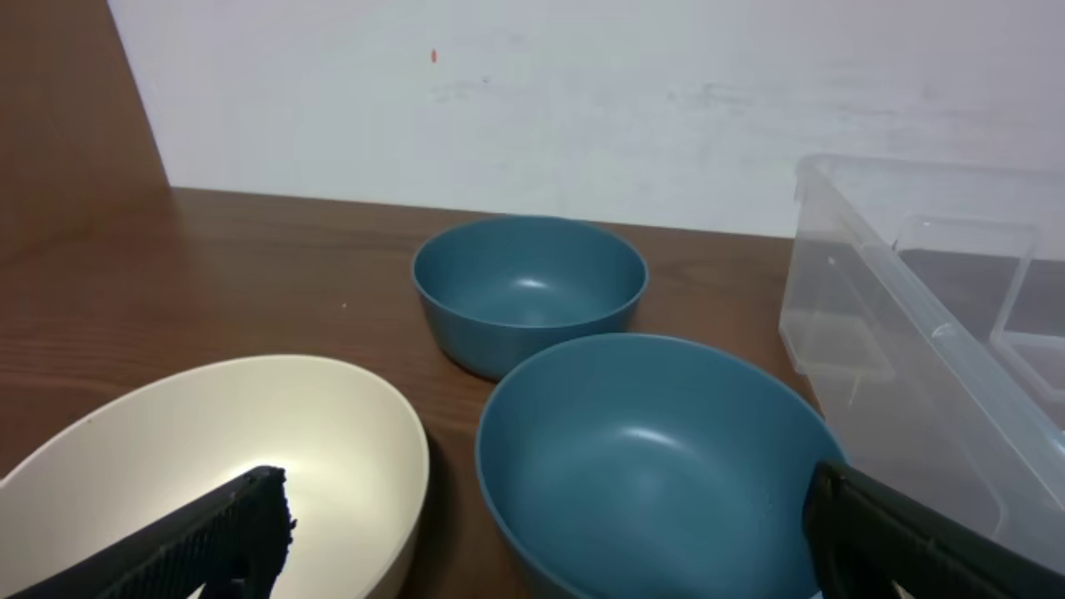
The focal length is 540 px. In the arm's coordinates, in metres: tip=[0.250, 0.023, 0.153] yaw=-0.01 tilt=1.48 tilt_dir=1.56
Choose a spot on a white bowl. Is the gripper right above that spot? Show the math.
White bowl: pixel (305, 415)
Spot straight below the gripper: below the image
Error right in the image: about -0.117 m
Error up in the image: about 0.154 m
Image right, in the arm's axes = (cos(yaw), sin(yaw)) = (cos(-0.01), sin(-0.01)) = (1.000, -0.010)
Image up, in the arm's axes = (-sin(yaw), cos(yaw)) = (0.010, 1.000)
Move = error right * image right + error up * image up = -0.117 * (1.000, -0.010) + 0.154 * (0.010, 1.000) = (-0.115, 0.155) m
Goal = tip + move = (0.250, 0.023) + (-0.115, 0.155) = (0.135, 0.178) m
Distance to move = sqrt((-0.115)^2 + 0.155^2) = 0.193 m
Lined up (within 0.02 m)? 0.193 >= 0.02, so no
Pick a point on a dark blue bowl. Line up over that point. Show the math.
Dark blue bowl: pixel (530, 282)
Spot straight below the gripper: below the image
Error right in the image: about 0.005 m
Error up in the image: about 0.344 m
Image right, in the arm's axes = (cos(yaw), sin(yaw)) = (cos(-0.01), sin(-0.01)) = (1.000, -0.010)
Image up, in the arm's axes = (-sin(yaw), cos(yaw)) = (0.010, 1.000)
Move = error right * image right + error up * image up = 0.005 * (1.000, -0.010) + 0.344 * (0.010, 1.000) = (0.008, 0.344) m
Goal = tip + move = (0.250, 0.023) + (0.008, 0.344) = (0.258, 0.367) m
Distance to move = sqrt(0.008^2 + 0.344^2) = 0.344 m
Lined up to begin with (within 0.02 m)? 0.344 >= 0.02, so no
